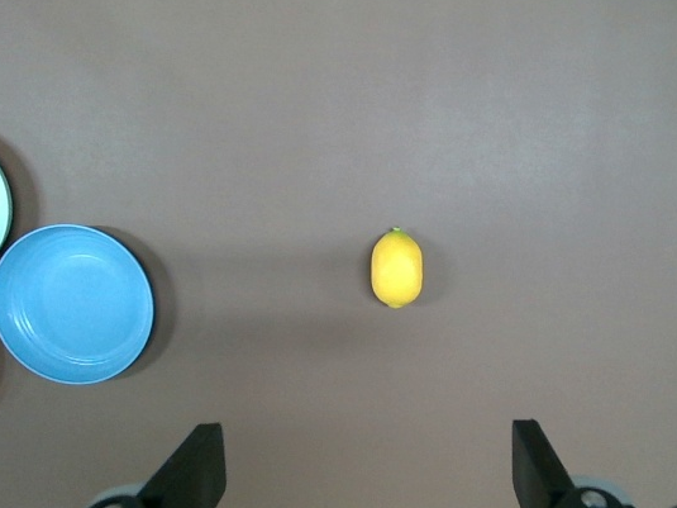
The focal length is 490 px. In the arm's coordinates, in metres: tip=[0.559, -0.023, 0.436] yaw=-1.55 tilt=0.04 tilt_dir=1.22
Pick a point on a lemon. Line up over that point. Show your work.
Lemon: at (399, 267)
Going straight down, the gripper lands at: (401, 268)
Error right in the image ≈ -0.003 m
Error up in the image ≈ 0.000 m
Image right, in the arm's axes = (cos(yaw), sin(yaw)) = (cos(-1.55), sin(-1.55)) = (0.021, -1.000)
Image up, in the arm's axes = (-sin(yaw), cos(yaw)) = (1.000, 0.021)
Move = error right × image right + error up × image up = -0.003 × (0.021, -1.000) + 0.000 × (1.000, 0.021) = (0.000, 0.003) m
Target = tip + move = (0.559, -0.023) + (0.000, 0.003) = (0.559, -0.020) m
Distance to move = √(0.000² + 0.003²) = 0.003 m
Lined up before moving (within 0.02 m)? 0.003 < 0.02, so yes
